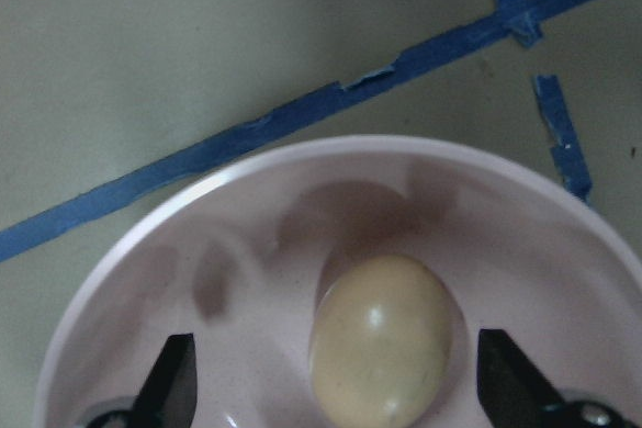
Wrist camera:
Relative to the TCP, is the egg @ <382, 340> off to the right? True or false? True
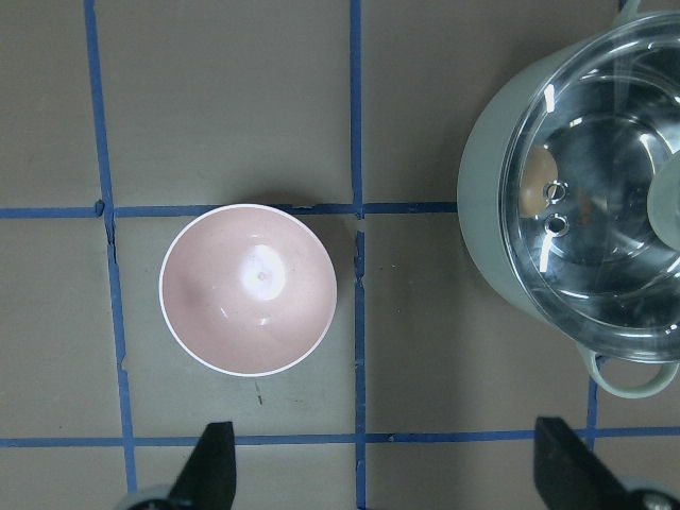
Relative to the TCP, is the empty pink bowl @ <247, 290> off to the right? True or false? False
